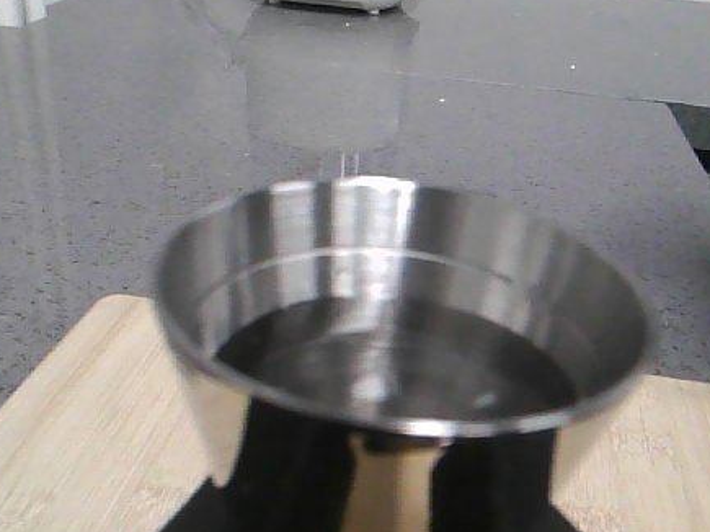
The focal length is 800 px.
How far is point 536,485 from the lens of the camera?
0.238 feet

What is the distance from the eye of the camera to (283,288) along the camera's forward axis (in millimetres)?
110

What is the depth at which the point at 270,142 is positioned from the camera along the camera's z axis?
20.97 inches

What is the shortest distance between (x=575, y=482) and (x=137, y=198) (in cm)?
28.7

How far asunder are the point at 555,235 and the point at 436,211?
0.057 ft

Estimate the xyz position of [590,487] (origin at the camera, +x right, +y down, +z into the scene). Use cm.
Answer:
(7.3, 6.8, 25.0)

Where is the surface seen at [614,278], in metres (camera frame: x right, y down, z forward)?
(0.031, 0.001, 0.096)

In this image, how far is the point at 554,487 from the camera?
7.7 cm

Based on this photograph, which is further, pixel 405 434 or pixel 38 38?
pixel 38 38

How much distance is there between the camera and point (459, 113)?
0.62 m

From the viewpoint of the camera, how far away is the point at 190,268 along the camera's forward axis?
94mm

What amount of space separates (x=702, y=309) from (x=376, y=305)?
0.32m

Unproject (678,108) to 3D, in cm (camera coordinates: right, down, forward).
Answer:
(28.0, -13.6, 69.5)

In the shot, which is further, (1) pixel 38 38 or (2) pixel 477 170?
(1) pixel 38 38

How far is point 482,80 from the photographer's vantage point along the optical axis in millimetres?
707

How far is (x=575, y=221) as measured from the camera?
1.524 feet

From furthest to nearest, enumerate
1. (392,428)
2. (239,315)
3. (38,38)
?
(38,38) → (239,315) → (392,428)

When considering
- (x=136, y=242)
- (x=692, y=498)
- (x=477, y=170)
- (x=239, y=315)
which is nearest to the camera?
(x=239, y=315)

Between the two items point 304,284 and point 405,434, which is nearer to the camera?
point 405,434

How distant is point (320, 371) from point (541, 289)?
0.03m

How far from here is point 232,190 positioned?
18.14 inches

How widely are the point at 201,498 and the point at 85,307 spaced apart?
0.892ft

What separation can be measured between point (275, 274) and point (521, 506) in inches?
1.90
